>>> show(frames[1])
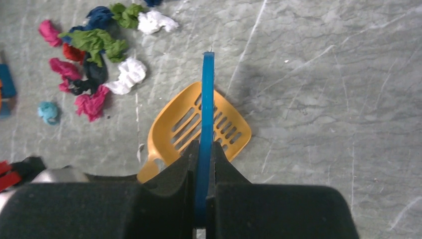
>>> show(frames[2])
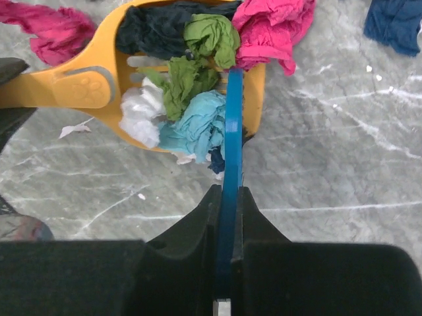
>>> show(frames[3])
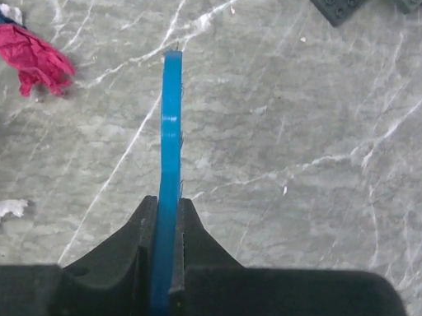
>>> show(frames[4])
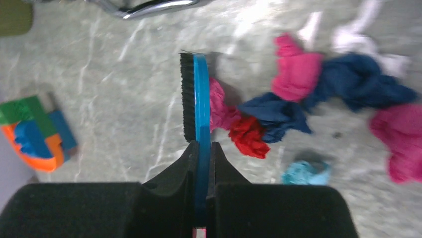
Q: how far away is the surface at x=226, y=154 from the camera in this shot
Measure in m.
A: roughly 0.24m
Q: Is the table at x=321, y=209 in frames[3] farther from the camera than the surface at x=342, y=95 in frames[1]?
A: yes
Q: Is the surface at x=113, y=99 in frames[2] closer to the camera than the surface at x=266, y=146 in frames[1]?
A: yes
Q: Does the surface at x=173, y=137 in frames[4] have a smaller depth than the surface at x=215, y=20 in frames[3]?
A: yes
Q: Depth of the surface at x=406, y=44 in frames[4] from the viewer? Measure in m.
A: roughly 0.14m
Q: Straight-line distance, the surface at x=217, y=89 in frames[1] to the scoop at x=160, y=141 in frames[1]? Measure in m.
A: roughly 0.10m
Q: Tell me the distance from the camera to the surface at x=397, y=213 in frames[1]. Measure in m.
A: roughly 0.21m
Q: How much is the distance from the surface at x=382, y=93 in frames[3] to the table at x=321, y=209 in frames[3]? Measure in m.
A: roughly 0.14m
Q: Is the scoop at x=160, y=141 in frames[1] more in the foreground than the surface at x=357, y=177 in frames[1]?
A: no
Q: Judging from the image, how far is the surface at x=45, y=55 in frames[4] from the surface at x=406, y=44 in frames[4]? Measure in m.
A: roughly 0.40m
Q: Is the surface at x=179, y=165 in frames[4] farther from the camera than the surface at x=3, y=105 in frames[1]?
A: no
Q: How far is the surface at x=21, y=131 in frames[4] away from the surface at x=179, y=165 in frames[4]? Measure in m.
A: roughly 0.33m
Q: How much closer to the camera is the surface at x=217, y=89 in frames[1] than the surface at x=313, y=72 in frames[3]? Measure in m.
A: 0.10m
